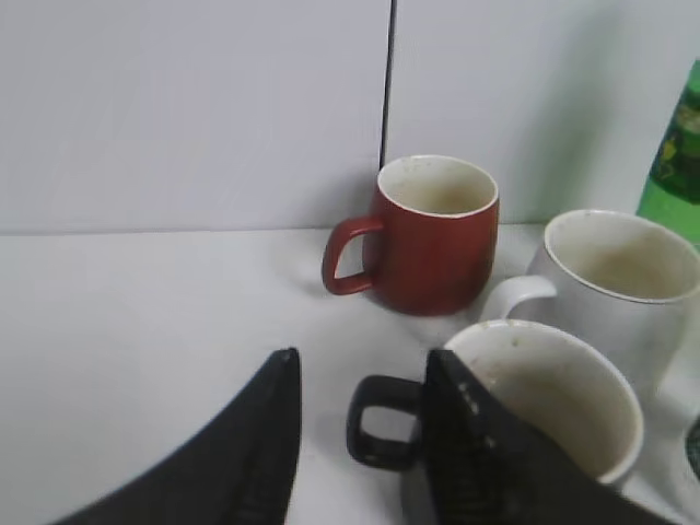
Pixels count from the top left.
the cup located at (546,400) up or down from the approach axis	down
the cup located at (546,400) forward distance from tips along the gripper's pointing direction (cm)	11
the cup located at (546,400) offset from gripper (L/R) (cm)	9 to the right
